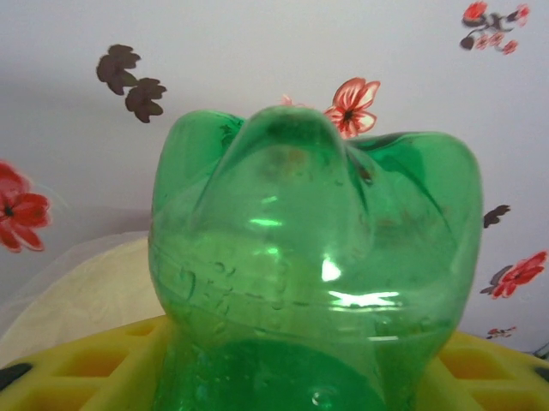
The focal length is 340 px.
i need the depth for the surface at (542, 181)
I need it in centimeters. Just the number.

42.9

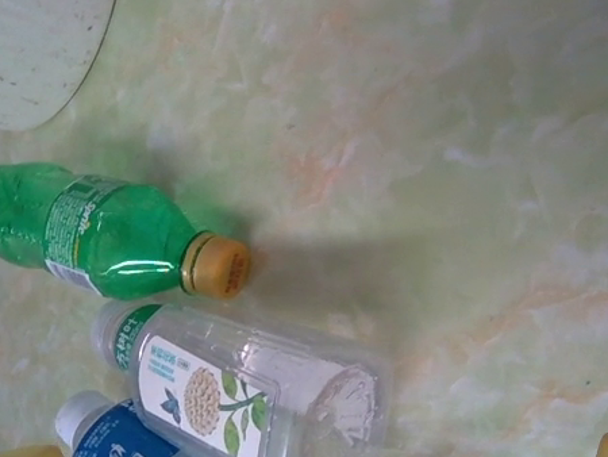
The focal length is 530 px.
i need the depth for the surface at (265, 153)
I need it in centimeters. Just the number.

26.3

